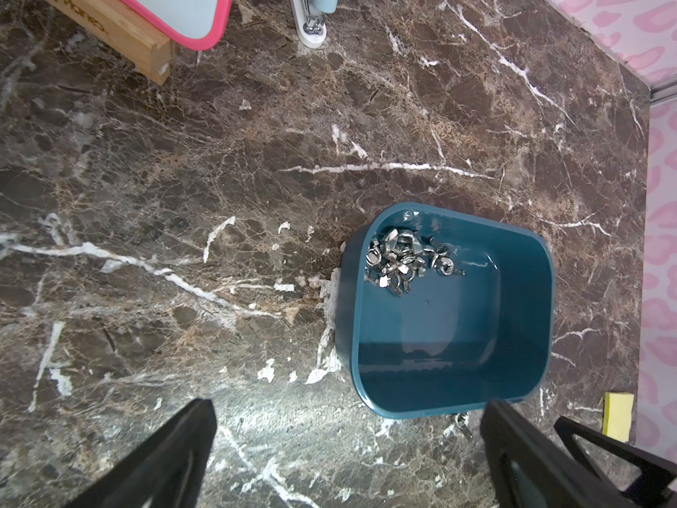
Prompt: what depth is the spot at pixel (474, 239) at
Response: 31.6 centimetres, roughly.

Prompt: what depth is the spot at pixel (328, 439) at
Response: 27.0 centimetres, roughly.

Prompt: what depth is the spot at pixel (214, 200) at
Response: 23.5 centimetres, roughly.

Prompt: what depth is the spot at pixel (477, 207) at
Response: 35.1 centimetres, roughly.

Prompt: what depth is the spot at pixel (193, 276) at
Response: 22.8 centimetres, roughly.

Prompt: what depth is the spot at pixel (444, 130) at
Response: 33.2 centimetres, roughly.

